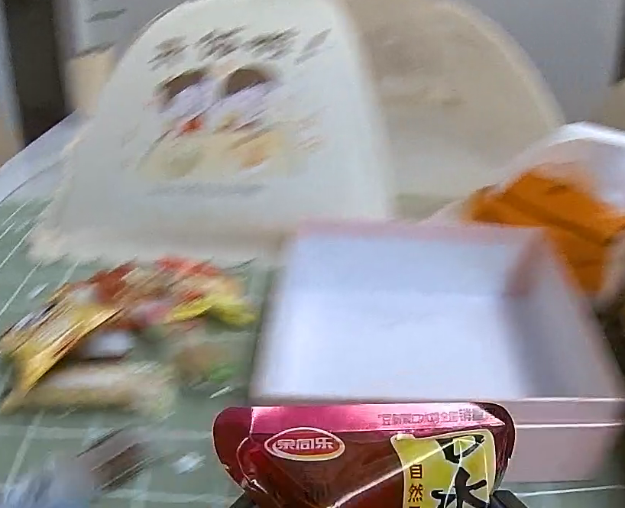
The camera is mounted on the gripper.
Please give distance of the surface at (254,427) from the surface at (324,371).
10.4 in
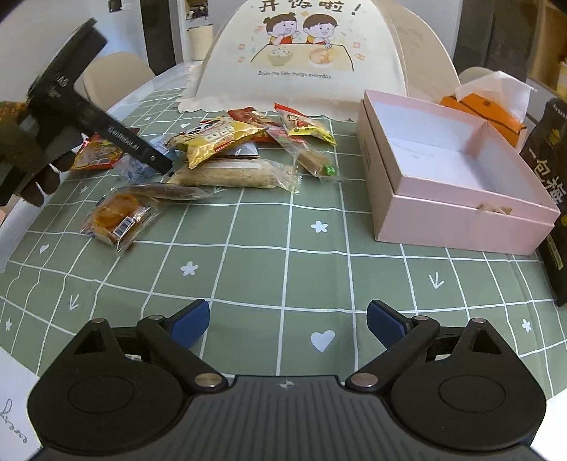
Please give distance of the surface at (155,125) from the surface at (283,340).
15.1 in
